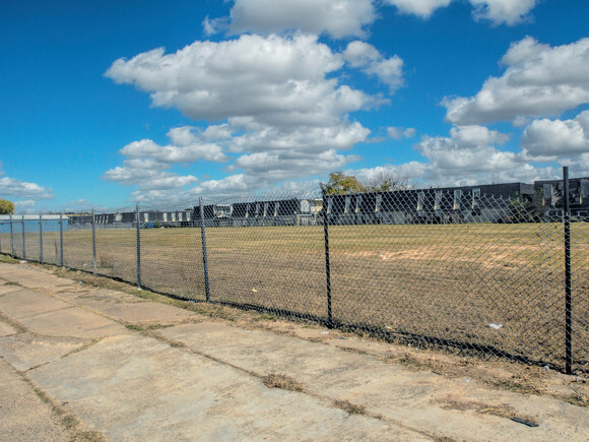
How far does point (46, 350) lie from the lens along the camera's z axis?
19.0ft

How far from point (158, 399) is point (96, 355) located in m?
1.81

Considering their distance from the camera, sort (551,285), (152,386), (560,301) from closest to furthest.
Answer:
1. (152,386)
2. (560,301)
3. (551,285)

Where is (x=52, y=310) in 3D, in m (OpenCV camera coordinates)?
(-4.40, 1.62, 8.12)

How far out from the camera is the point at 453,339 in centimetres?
543

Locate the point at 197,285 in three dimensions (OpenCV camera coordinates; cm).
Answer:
(-210, 139, 966)

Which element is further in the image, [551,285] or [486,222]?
[551,285]

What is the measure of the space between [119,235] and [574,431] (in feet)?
36.3

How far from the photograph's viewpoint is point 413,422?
3411 mm

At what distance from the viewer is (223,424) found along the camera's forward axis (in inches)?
140

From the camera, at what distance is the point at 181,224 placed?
32.0 ft

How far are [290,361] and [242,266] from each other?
9172 millimetres

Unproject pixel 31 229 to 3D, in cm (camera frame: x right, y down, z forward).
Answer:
(-1041, 33, 1776)

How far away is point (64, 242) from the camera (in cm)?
1530

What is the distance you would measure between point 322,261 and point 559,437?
11385 mm

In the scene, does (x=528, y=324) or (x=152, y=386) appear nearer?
(x=152, y=386)

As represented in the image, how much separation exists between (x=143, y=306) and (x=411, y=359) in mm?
5265

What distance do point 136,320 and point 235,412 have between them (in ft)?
12.7

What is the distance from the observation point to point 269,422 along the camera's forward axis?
3560 mm

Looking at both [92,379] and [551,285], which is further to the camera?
[551,285]

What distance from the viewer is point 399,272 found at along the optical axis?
1122 centimetres

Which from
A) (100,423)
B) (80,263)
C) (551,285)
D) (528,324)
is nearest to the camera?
(100,423)

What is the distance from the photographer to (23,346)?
5.97 meters
